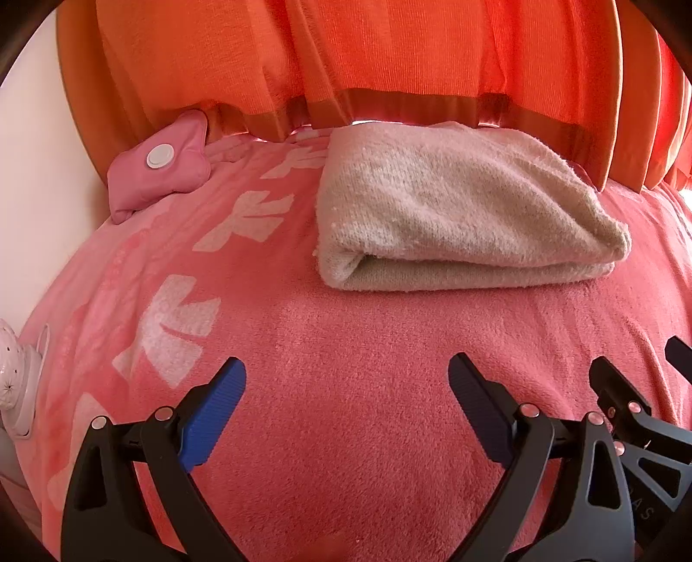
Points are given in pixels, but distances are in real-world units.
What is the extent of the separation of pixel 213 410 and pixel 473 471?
117 millimetres

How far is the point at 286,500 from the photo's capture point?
0.092 m

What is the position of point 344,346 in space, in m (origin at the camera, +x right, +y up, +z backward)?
(0.000, -0.037, -0.150)

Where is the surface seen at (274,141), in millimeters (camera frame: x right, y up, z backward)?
(-121, 248, -409)

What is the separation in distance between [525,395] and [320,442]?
0.110 meters

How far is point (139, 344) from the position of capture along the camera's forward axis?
16.6 cm

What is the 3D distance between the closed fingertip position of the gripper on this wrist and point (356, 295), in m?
0.054

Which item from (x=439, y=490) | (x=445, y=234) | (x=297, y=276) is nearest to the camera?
(x=439, y=490)

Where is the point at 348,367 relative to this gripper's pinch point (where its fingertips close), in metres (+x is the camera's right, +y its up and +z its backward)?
(0.003, -0.011, -0.011)

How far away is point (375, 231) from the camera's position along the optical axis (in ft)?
0.457

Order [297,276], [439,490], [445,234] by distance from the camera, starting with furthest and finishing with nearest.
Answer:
1. [297,276]
2. [445,234]
3. [439,490]

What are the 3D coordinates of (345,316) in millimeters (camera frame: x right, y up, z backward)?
(1, -21, -166)

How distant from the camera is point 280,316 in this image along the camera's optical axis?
171 millimetres

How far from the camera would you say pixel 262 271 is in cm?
20.3

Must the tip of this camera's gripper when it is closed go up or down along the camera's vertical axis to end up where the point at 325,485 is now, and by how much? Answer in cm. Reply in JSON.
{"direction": "down", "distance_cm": 6.0}

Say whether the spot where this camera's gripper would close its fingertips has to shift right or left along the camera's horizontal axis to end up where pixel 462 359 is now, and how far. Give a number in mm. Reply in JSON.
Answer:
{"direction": "right", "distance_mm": 48}

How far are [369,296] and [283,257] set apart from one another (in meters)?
0.082

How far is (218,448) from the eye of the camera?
4.41 inches

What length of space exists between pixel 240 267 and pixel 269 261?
1.02 inches

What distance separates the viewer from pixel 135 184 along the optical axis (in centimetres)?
31.6

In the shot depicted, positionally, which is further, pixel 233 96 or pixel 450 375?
pixel 233 96

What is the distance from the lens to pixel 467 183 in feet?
0.493

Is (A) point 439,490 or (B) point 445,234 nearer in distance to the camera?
(A) point 439,490

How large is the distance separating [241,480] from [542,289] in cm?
22.3

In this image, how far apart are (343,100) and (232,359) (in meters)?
0.420

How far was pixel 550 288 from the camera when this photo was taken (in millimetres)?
151

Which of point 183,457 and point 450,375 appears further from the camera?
point 450,375
